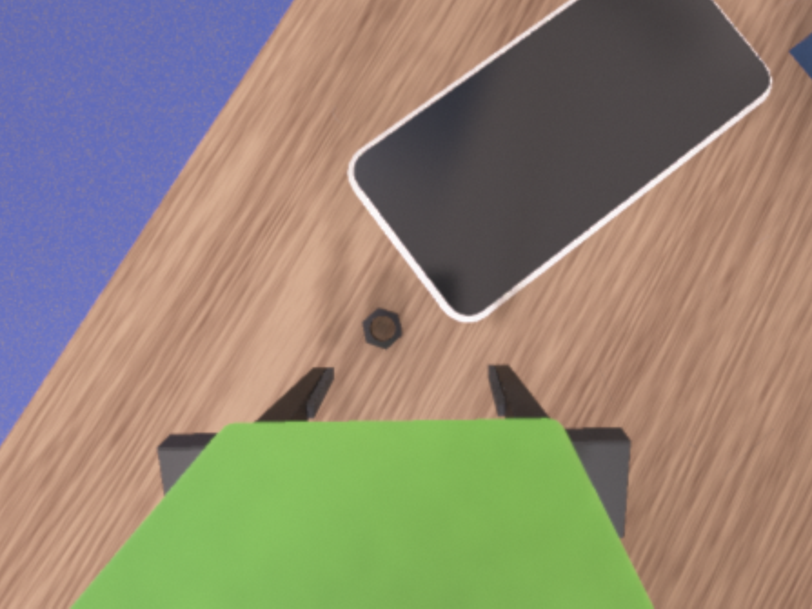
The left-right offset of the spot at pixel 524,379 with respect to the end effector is 4.0 centimetres to the right.
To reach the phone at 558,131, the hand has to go right.
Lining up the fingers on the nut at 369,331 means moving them 1.4 centimetres to the left and 1.3 centimetres up.
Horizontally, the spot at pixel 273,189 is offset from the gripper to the left.
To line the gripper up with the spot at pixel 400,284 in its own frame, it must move 2.7 centimetres up.
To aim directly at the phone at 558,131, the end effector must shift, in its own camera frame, up.
